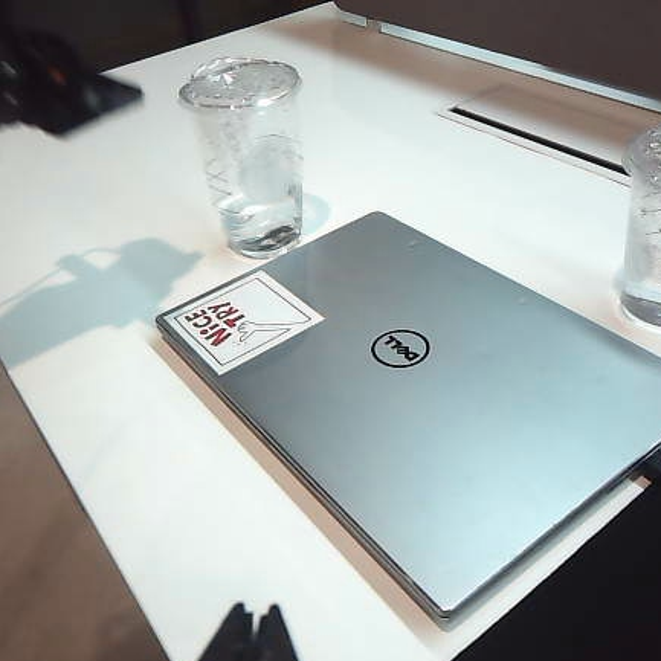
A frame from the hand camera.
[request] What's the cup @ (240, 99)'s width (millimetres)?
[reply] I'd say 80 millimetres.
